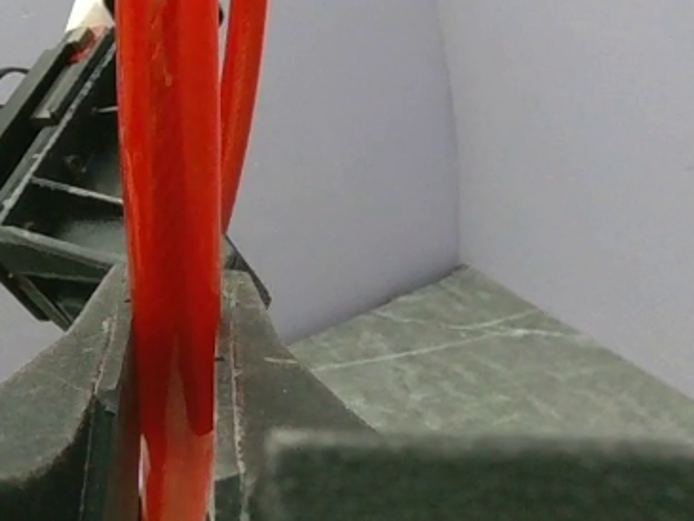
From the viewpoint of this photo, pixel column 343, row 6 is 83.6 cm away.
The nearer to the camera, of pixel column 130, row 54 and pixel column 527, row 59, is pixel column 130, row 54.
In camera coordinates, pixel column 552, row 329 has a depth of 88.5 cm.
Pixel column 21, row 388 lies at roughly 8.6 cm from the camera.
